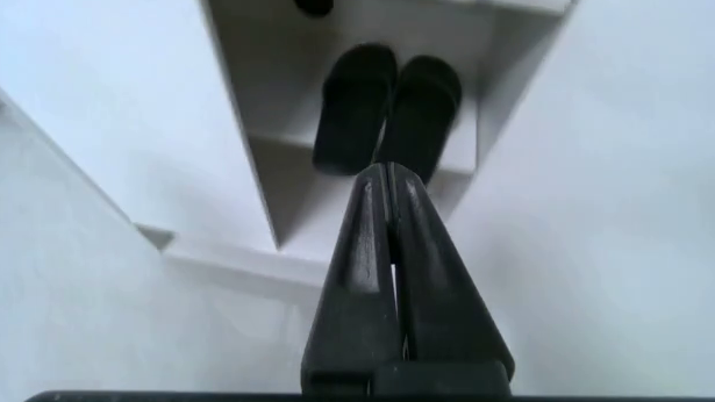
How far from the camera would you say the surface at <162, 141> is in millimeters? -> 457 millimetres
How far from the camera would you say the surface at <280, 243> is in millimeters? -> 690 millimetres
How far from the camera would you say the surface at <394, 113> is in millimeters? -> 524 millimetres
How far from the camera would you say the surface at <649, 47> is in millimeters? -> 223 millimetres
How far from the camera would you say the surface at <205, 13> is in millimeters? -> 295 millimetres
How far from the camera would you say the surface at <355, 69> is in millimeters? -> 544 millimetres
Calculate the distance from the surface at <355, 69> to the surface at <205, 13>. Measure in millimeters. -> 278 millimetres
